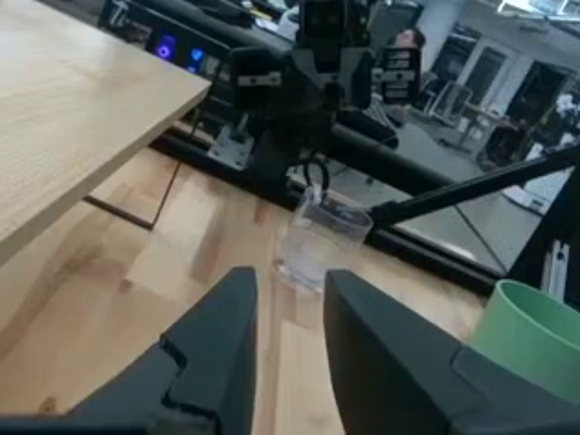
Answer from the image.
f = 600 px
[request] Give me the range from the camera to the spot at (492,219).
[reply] Approximately 87.1 centimetres.
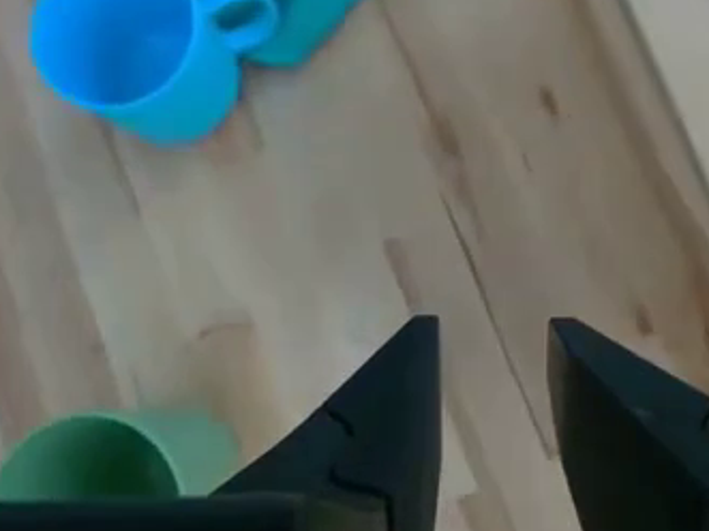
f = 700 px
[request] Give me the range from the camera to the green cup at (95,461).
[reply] Approximately 36.7 centimetres.
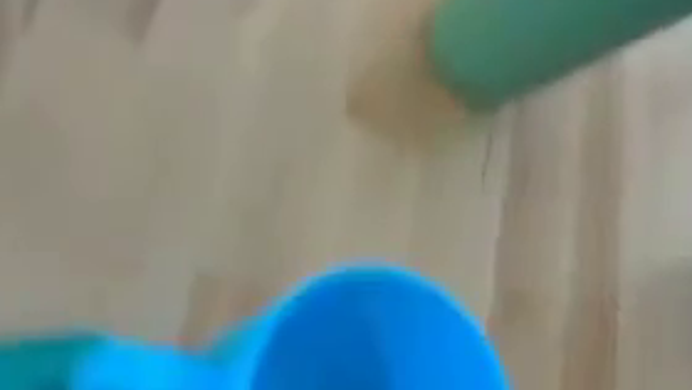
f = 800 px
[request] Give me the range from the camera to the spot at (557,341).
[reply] Approximately 39.6 centimetres.
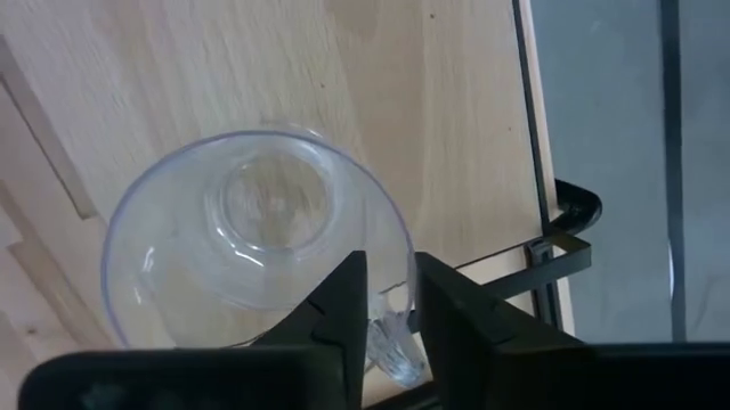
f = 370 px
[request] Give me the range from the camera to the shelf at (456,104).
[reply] Approximately 16.4 centimetres.
